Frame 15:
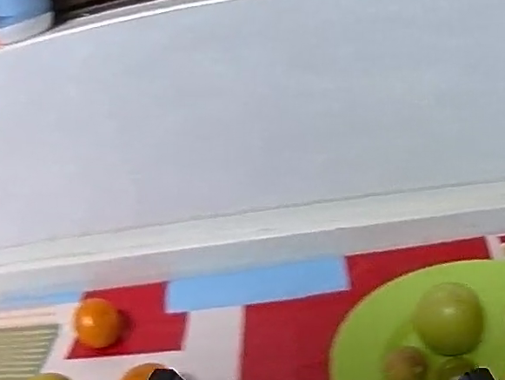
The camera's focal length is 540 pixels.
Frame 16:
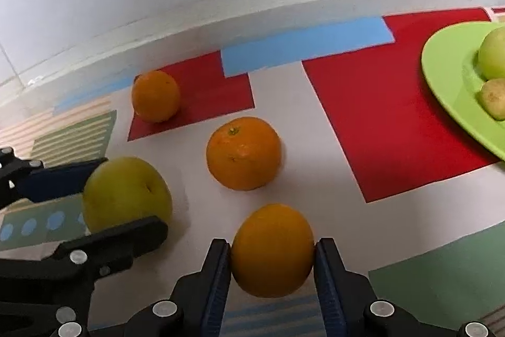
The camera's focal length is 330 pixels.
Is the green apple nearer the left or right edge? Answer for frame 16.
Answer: left
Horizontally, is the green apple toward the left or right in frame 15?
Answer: right
